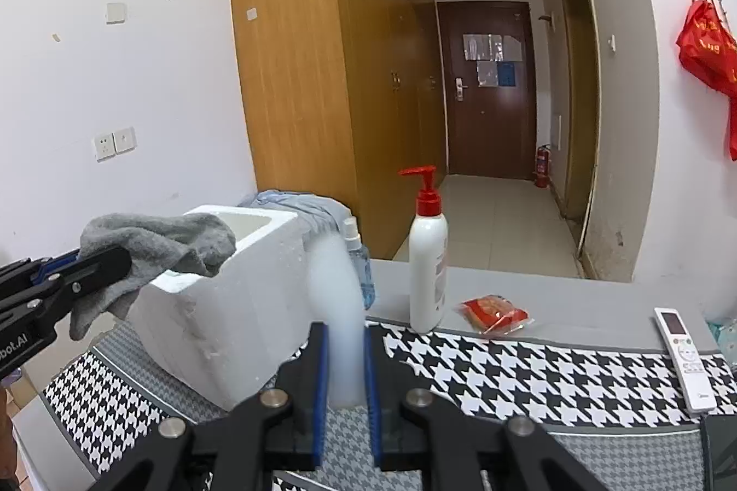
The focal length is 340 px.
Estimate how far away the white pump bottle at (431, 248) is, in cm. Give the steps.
Real size ≈ 4.4 cm
Edge pixels: (408, 250), (447, 247)
Size in the image = √((447 − 408)² + (250 − 247)²) = 39 px
Distance = focal length × real size / size in the image = 340 × 4.4 / 39 = 38.4 cm
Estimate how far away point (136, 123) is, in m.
1.045
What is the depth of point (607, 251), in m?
1.330
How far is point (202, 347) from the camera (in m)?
0.268
